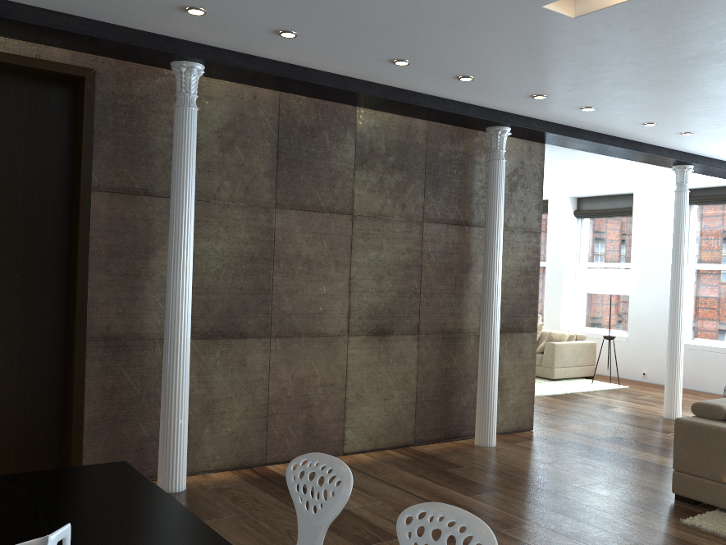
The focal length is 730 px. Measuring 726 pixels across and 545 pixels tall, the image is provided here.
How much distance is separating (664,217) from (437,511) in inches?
393

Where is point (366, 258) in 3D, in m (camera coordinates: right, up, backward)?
(0.03, 0.11, -6.13)

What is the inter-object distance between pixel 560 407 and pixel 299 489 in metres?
6.59

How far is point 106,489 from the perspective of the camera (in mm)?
2566

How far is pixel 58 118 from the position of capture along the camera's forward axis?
4.96m

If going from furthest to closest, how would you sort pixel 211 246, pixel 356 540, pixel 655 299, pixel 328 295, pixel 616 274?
pixel 655 299 → pixel 616 274 → pixel 328 295 → pixel 211 246 → pixel 356 540

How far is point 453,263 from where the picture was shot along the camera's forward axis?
263 inches

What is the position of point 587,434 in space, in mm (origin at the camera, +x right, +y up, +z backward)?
(2251, -1623, -7253)

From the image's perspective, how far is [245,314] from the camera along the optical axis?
18.1 ft

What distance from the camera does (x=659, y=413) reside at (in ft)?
28.2

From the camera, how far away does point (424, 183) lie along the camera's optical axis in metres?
6.47

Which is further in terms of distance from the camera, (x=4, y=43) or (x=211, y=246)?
(x=211, y=246)

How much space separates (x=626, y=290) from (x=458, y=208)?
188 inches

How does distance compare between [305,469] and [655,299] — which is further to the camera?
[655,299]

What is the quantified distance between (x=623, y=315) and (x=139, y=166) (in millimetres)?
9182

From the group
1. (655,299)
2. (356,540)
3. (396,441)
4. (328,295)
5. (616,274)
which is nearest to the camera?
(356,540)

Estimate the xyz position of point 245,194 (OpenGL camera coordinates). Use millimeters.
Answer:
(-884, 590, -5496)

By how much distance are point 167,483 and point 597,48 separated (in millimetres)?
3983

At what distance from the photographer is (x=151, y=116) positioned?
16.7 feet

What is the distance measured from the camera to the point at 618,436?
723 centimetres

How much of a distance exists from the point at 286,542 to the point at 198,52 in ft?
10.3

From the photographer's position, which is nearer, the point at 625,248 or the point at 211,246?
the point at 211,246

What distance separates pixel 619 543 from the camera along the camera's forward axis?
4248 millimetres
